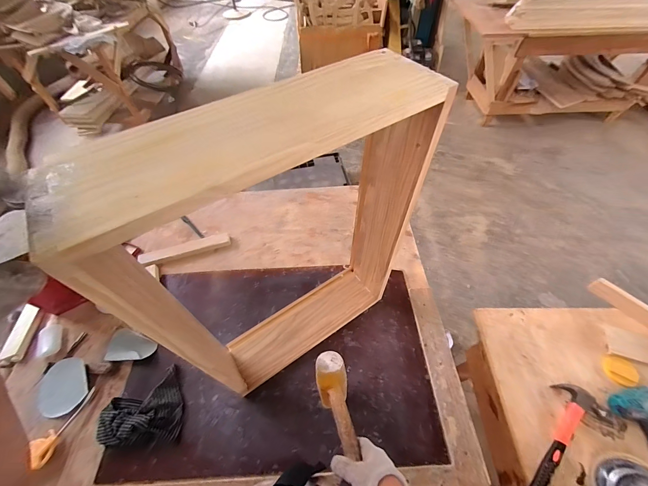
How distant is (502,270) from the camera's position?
1.612m

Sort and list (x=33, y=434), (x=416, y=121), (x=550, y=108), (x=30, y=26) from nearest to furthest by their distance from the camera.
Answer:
(x=416, y=121), (x=33, y=434), (x=30, y=26), (x=550, y=108)

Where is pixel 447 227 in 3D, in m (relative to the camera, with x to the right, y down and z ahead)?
(0.787, -0.098, 1.792)

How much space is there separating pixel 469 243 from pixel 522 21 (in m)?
1.361

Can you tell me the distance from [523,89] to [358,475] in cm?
280.5

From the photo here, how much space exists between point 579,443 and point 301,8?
9.651 ft

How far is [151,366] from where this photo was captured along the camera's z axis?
657 millimetres

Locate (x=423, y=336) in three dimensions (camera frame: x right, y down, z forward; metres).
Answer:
(0.242, 0.227, 0.683)

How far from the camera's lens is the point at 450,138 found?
222.5 centimetres

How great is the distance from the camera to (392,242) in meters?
0.542

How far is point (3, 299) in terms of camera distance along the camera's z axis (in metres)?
0.169

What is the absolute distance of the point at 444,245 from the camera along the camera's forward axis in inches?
68.22

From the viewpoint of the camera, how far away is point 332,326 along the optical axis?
2.297 ft

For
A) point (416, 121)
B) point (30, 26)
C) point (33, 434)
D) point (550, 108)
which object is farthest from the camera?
point (550, 108)

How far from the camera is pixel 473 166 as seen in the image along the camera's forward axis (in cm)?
208.1

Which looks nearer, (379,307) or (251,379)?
(251,379)

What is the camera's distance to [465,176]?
1911 millimetres

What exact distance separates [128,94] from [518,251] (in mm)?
2985

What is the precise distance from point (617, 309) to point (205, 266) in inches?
44.42

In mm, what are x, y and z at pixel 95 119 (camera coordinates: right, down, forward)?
(-1668, -901, 2059)

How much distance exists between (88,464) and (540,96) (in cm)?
307.6

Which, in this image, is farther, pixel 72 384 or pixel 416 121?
pixel 72 384
